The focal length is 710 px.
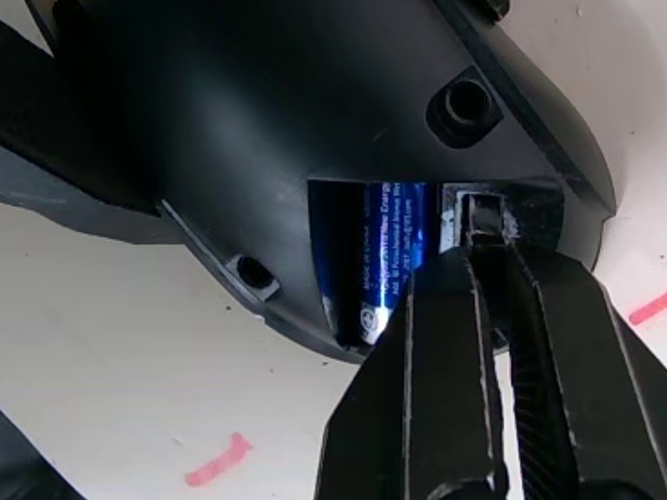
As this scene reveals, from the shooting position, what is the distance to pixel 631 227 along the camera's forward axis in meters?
0.126

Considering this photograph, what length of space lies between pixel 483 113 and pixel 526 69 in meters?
0.012

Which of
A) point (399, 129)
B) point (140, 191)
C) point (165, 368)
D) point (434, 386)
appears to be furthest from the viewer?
point (165, 368)

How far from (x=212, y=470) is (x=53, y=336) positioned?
0.164 feet

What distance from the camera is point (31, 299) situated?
0.581 ft

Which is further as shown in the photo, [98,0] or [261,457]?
[261,457]

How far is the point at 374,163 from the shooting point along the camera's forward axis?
98 mm

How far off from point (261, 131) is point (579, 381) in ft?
0.189

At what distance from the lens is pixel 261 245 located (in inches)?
4.43

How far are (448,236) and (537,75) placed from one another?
0.028 meters

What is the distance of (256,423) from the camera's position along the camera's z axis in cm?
17.2

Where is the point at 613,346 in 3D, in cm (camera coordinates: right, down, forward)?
(2.9, 1.0, 7.1)

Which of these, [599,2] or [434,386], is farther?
[599,2]

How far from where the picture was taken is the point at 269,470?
17.7 cm

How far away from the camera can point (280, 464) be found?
6.89 inches

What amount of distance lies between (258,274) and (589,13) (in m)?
0.070

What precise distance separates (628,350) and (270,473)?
0.405 feet

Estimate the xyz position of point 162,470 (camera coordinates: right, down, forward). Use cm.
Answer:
(-4.2, 5.4, 18.5)

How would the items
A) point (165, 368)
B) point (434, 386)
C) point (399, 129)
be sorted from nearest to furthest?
point (434, 386) → point (399, 129) → point (165, 368)

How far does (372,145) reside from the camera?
3.84 inches

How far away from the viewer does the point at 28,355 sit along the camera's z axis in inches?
7.12

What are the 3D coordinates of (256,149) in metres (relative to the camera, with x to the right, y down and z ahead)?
(-0.011, -0.015, 0.104)

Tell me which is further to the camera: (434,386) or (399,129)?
(399,129)
